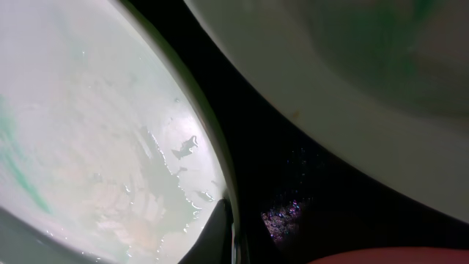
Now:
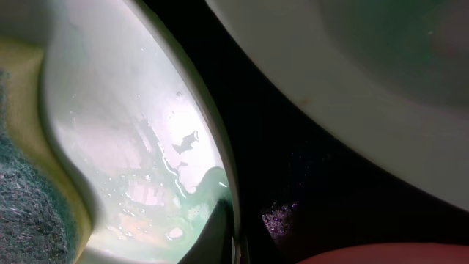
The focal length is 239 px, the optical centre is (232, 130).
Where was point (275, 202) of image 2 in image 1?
[273, 208]
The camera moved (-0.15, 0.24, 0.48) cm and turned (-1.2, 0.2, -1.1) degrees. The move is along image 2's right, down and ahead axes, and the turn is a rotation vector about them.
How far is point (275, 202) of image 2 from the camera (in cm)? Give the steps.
Same point in image 1: (273, 208)
Lens distortion: small
Without the rotation = (273, 208) rotated by (1.2, -0.2, 1.1) degrees = (270, 203)
Parallax in x = 270 − 275 = -5 px, too small to triangulate
Depth ≈ 8.8 cm
